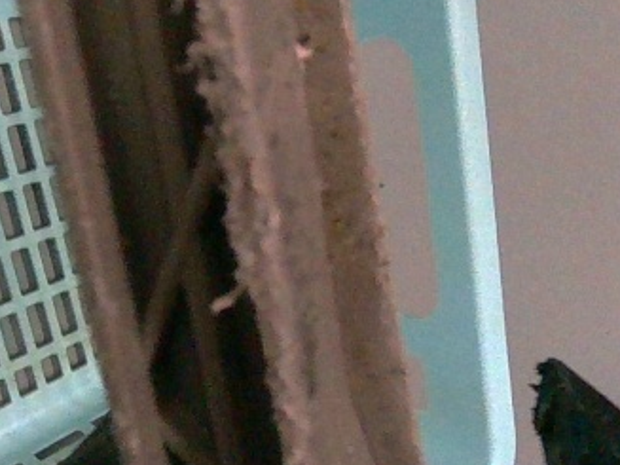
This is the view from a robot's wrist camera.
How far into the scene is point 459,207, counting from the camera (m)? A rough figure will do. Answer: 0.27 m from the camera.
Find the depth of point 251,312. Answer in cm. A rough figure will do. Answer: It's about 7 cm away.
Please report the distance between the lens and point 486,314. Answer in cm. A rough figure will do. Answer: 29 cm, roughly.
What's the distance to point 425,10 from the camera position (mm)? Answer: Point 425,10 sits about 251 mm away.
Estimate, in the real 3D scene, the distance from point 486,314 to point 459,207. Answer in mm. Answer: roughly 44 mm
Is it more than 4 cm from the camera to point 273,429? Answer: yes
